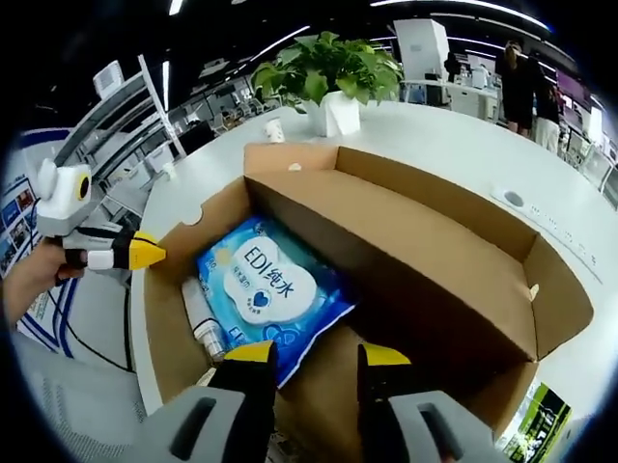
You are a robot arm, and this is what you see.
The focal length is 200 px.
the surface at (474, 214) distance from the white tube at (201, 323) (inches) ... 11.9
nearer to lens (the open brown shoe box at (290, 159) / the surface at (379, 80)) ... open brown shoe box at (290, 159)
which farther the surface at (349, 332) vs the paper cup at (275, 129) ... paper cup at (275, 129)
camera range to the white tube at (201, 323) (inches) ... 6.5
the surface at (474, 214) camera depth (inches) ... 6.7
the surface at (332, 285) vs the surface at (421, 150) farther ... surface at (421, 150)
